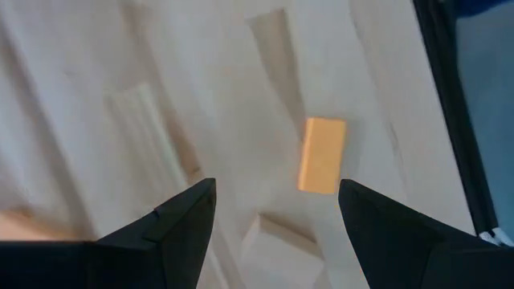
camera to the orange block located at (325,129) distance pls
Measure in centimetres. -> Approx. 20.3 cm.
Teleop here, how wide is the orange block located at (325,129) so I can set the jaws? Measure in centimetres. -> Approx. 3.1 cm.
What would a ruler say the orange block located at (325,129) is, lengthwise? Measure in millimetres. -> Approx. 58 mm.
